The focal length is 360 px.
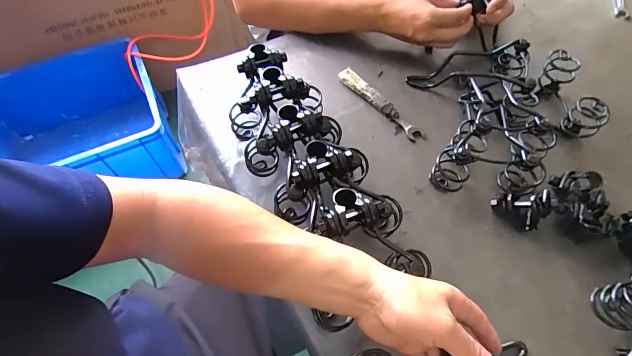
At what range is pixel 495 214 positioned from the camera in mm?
453

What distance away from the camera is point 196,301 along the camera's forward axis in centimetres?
50.2

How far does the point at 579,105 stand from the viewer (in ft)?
1.593

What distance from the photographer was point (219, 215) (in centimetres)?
30.8

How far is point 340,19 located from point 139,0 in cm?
100.4

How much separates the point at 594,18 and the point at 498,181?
43.9 cm

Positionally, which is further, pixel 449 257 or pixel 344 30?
pixel 344 30

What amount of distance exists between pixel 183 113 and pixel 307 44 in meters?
0.242

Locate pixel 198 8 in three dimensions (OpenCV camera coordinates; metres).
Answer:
(-0.435, -0.627, 1.320)

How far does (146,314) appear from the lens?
18.20 inches

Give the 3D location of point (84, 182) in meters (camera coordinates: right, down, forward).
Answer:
(-0.177, 0.003, 0.272)

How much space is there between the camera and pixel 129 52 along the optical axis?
1.286 metres

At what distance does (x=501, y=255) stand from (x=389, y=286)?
8.40 inches

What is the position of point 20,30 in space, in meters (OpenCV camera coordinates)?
(-0.991, -0.495, 1.194)

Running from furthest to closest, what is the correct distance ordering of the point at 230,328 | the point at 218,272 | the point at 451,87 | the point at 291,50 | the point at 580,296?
the point at 291,50 → the point at 451,87 → the point at 230,328 → the point at 580,296 → the point at 218,272

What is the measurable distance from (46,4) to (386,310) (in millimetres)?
1464

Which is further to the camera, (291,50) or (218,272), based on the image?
(291,50)

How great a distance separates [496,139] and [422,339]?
33.7 cm

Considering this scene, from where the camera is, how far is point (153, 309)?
0.474 metres

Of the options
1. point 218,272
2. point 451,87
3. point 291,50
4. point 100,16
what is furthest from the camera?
point 100,16

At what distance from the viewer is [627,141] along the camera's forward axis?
521 mm

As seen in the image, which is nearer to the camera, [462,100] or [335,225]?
[335,225]

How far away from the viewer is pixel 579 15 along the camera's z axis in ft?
2.164
